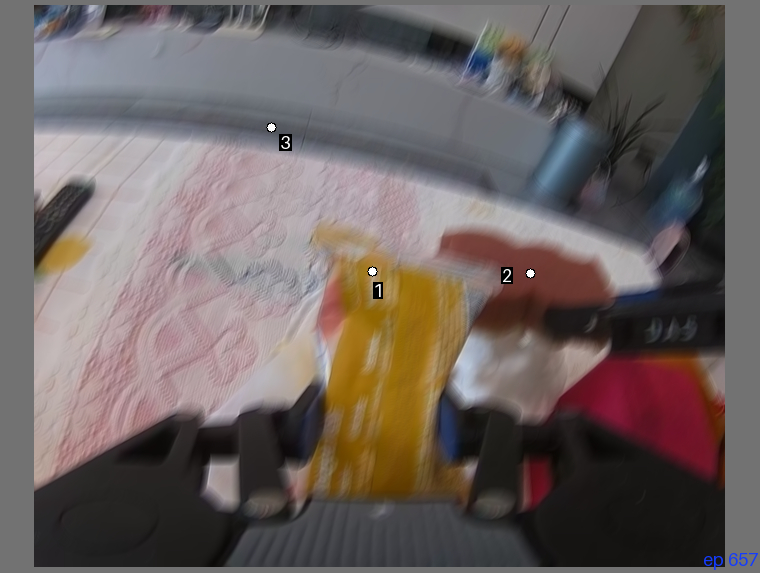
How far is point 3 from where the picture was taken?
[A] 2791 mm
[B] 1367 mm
[B] 1367 mm
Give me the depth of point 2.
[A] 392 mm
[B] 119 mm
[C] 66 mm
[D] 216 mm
[D] 216 mm
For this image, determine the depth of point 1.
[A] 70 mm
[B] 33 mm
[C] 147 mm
[C] 147 mm
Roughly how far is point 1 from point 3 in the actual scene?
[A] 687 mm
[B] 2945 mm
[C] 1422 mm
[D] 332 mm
[C] 1422 mm
